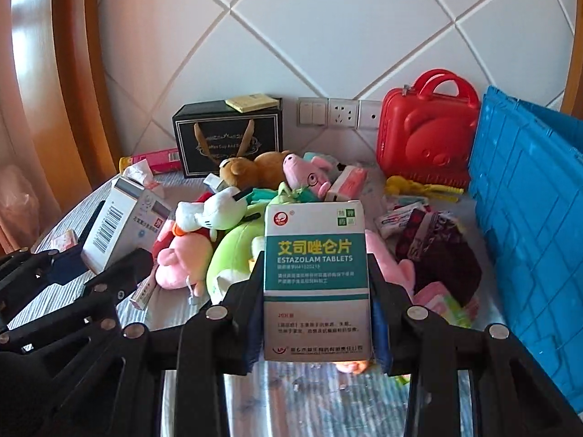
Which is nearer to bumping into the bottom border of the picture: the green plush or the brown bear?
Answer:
The green plush
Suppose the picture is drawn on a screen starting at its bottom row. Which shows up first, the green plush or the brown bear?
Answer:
The green plush
